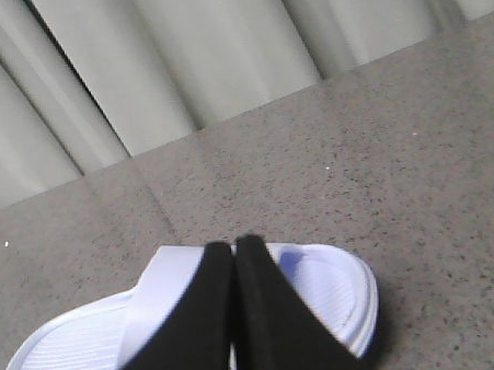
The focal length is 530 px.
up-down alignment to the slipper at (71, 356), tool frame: down by 18 cm
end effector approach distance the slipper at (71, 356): 17 cm
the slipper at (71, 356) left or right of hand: left
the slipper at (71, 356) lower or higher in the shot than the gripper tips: lower
